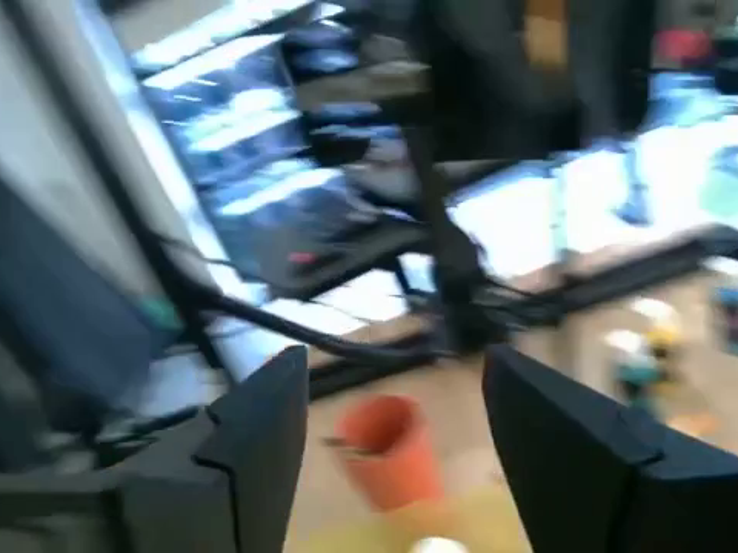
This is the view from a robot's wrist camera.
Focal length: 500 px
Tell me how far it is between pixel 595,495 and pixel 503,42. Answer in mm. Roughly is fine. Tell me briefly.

Just about 122mm.

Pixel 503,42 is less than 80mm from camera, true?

Nope

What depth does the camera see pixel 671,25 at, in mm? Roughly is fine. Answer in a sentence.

Its depth is about 155mm.

